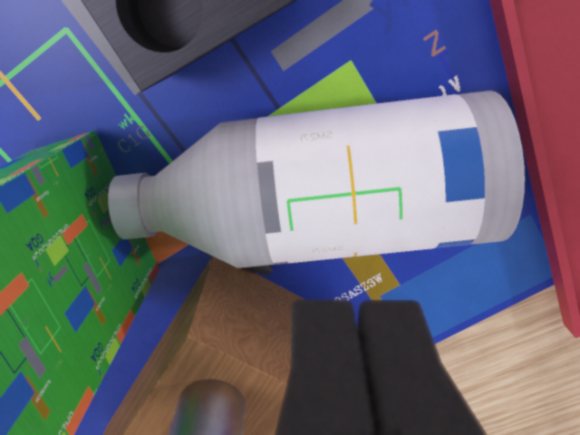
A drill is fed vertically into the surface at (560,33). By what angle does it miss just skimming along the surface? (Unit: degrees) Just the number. 90
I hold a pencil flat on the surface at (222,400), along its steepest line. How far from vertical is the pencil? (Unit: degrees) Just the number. 0
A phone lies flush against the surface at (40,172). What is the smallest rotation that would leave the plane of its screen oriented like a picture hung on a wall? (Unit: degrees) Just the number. 0
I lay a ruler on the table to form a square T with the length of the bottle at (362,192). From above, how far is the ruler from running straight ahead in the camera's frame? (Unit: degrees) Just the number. 7
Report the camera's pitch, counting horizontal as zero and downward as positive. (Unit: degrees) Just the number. 67
